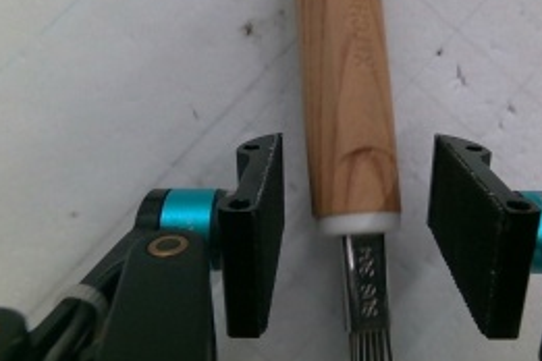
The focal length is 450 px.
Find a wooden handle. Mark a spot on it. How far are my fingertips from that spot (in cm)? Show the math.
Where the fingertips would meet: at (354, 181), depth ≈ 11.4 cm
Wooden handle: at (347, 59), depth ≈ 10.9 cm
Forward = object depth - fingertip depth = 10.9 - 11.4 = -0.5 cm
Right of the fingertips ≈ -0.2 cm
Down from the fingertips ≈ -3.0 cm
Straight-line distance = √(forward² + right² + down²) = √((-0.5)² + (-0.2)² + (-3.0)²) = 3.0 cm
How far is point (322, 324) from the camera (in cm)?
11.2
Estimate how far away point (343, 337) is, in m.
0.11
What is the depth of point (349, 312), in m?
0.09
